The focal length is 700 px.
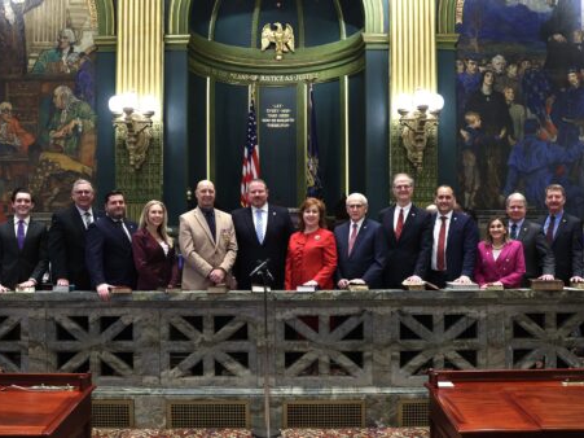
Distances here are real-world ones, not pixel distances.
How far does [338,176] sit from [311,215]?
17.9ft

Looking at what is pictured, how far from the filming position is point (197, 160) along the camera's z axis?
10.7 metres

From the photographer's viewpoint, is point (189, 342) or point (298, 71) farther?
point (298, 71)

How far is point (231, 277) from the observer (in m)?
5.63

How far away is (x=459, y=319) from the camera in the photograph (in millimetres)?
5362

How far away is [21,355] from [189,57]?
6242mm

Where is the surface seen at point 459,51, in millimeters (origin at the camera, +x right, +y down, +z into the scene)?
(2470, -2480, 10310)

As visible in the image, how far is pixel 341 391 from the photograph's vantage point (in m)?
5.27

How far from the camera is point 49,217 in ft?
33.2

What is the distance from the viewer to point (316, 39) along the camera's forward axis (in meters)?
11.4

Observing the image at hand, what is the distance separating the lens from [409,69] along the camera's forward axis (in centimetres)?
996

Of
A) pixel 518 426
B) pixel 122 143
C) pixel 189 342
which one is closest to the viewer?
pixel 518 426

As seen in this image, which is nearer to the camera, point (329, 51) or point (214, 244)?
point (214, 244)

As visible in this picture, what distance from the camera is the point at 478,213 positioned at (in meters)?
10.2

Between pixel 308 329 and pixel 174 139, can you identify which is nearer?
pixel 308 329

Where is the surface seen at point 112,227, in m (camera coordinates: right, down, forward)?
(-1.43, 0.07, 5.56)

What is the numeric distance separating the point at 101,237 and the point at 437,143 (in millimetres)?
5874

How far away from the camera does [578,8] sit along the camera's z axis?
10.4m

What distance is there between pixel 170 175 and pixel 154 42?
192 cm

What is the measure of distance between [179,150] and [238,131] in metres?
1.55

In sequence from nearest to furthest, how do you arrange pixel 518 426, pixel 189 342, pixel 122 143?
pixel 518 426 < pixel 189 342 < pixel 122 143

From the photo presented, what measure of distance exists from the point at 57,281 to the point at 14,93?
583cm

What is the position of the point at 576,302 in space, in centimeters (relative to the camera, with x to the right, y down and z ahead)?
(218, 64, 534)
